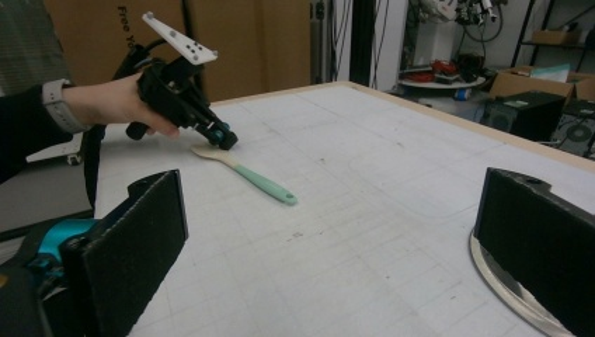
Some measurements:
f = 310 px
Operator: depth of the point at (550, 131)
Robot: About 157 centimeters.
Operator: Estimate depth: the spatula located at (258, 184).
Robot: About 34 centimeters.
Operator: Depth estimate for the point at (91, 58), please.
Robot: About 156 centimeters.
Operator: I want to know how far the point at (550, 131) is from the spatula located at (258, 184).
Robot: About 184 centimeters.
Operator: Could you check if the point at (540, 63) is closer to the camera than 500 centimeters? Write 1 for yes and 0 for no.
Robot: 1
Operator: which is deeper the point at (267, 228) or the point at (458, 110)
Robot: The point at (458, 110).
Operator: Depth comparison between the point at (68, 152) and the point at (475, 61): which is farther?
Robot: The point at (475, 61).
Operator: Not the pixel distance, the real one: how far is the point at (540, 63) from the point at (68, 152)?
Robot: About 396 centimeters.
